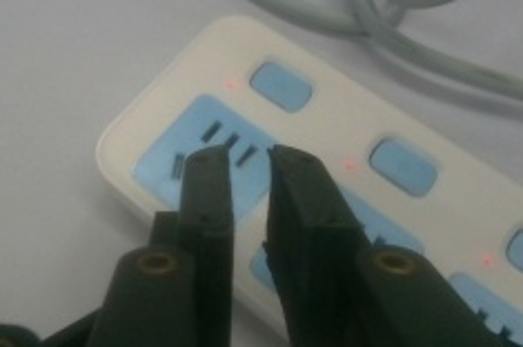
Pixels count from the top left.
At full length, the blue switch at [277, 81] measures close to 1.7 cm.
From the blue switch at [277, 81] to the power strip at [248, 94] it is 1.0 cm.
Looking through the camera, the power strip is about 14.6 cm away.
